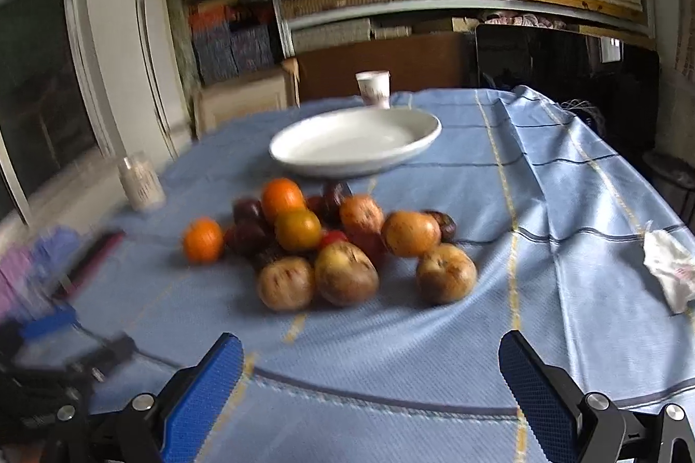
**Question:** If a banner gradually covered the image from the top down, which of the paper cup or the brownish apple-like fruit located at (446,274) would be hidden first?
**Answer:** The paper cup.

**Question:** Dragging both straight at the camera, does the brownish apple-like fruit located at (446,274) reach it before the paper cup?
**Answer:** Yes.

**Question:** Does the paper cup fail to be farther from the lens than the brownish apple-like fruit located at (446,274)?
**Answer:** No.

